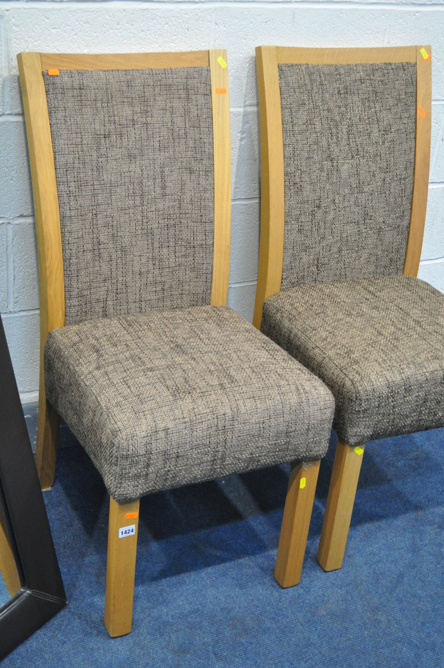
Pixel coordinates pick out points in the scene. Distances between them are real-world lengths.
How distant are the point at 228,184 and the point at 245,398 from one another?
0.48 metres

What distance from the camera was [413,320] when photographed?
141 centimetres

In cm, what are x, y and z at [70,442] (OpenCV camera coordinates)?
(-36, 26, 166)

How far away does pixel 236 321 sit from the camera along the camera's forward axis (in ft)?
4.51

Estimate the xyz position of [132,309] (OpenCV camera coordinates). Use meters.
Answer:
(-0.18, -0.05, 1.39)

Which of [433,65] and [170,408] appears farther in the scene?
[433,65]

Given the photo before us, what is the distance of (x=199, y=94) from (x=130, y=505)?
0.77m

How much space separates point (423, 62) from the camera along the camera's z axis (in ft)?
5.05

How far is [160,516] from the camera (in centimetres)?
149

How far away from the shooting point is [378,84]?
1.49 metres

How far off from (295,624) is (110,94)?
1.02 meters

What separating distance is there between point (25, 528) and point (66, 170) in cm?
62

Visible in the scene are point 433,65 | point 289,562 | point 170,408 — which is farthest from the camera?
point 433,65

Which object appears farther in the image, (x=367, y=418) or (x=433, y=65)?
(x=433, y=65)

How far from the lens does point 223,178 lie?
139 centimetres

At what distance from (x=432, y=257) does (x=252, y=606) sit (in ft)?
3.56

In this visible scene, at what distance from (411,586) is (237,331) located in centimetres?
61

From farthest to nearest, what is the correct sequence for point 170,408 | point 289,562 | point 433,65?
point 433,65 → point 289,562 → point 170,408

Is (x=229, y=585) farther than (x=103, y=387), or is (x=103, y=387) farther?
(x=229, y=585)

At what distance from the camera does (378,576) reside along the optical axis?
139 centimetres

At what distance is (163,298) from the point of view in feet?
4.62

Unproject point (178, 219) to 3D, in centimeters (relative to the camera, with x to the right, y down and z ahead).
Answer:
(-8, -22, 137)

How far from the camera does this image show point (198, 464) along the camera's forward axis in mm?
1117
